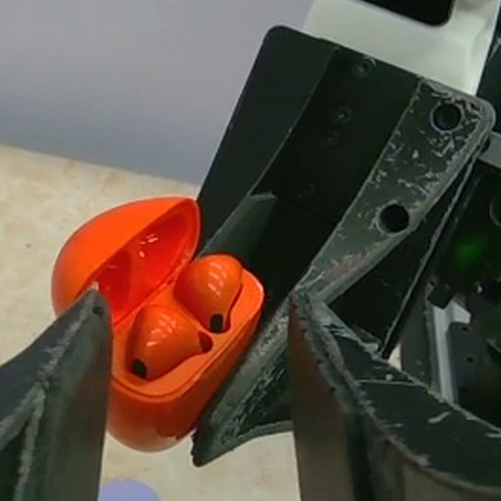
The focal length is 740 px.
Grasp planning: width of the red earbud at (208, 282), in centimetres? 1.3cm
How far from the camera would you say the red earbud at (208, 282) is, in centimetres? 16.1cm
